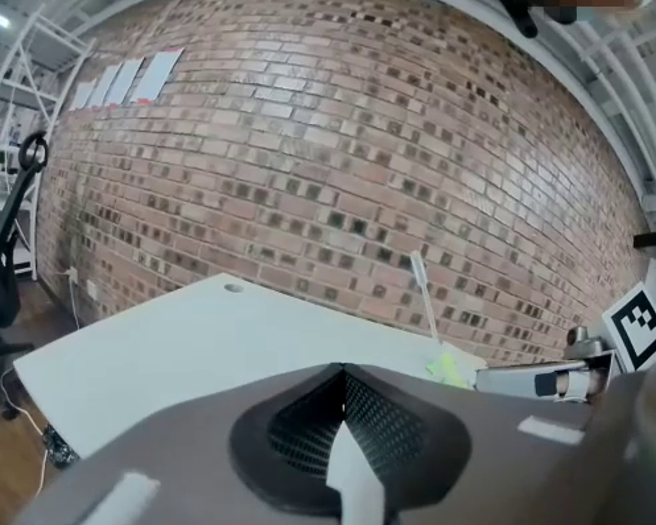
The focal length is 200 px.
Prompt: Tell me how much more distant the spot at pixel (234, 147) is than the spot at pixel (203, 344). Measure in inches. No need to be exact. Number only.
Response: 12

Prompt: Check whether the distance from the camera to the spot at pixel (235, 153) exceeds 60 inches. Answer yes or no.
Response: No

Prompt: How much distance separates the camera from the spot at pixel (346, 321), in inches? No need to be exact. Number only.
Response: 23

